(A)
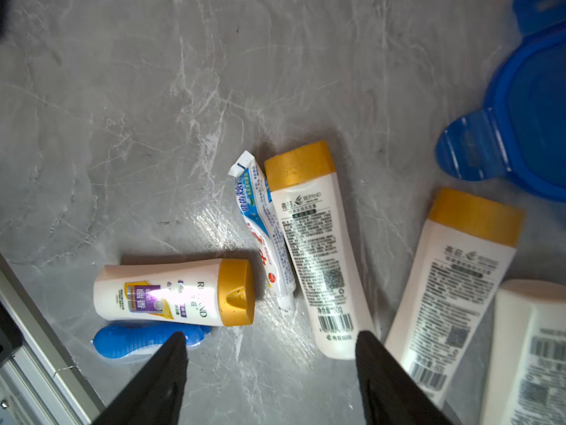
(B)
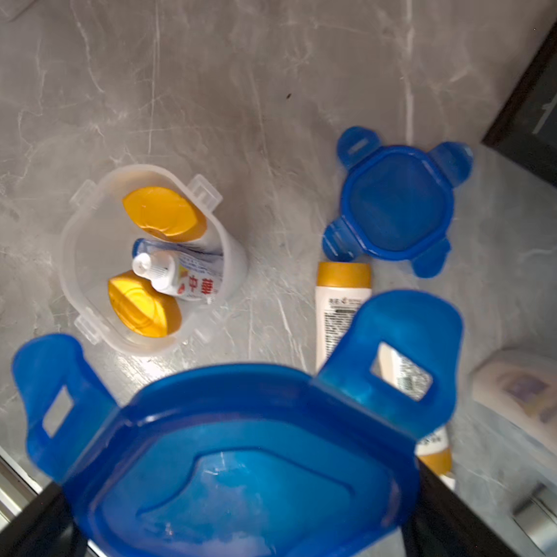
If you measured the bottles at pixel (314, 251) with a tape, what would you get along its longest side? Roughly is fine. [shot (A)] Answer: That's around 12cm.
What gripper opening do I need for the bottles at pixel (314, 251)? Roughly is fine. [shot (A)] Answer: That'd be about 4cm.
